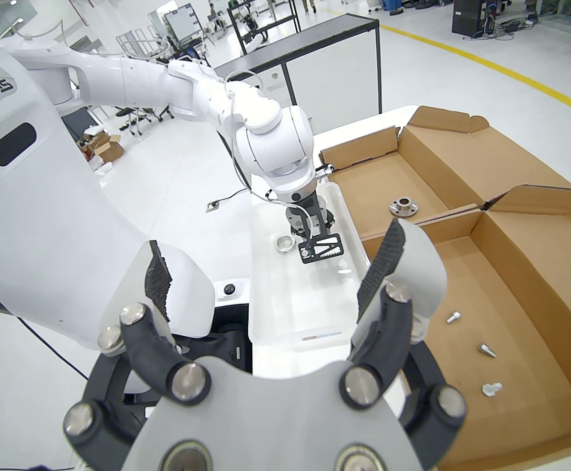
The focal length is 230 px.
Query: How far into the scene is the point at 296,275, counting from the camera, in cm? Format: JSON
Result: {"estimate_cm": 48.1}
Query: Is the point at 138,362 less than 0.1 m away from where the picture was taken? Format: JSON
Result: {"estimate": true}
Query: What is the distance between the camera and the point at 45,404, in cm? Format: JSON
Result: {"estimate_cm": 130.6}
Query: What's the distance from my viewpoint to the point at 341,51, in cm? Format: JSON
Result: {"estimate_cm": 82.1}
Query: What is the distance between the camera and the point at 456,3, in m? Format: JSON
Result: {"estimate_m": 2.592}
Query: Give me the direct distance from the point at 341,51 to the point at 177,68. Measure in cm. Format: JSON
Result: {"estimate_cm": 73.1}
